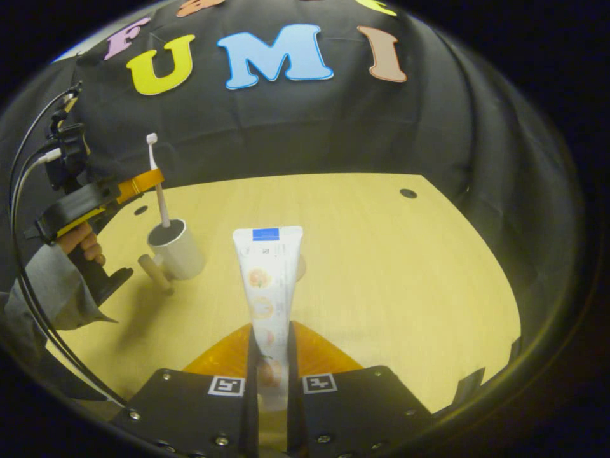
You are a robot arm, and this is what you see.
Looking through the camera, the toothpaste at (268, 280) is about 10 centimeters away.
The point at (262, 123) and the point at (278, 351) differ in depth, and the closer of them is the point at (278, 351).
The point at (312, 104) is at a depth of 54 centimeters.
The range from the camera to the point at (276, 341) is 11 centimeters.
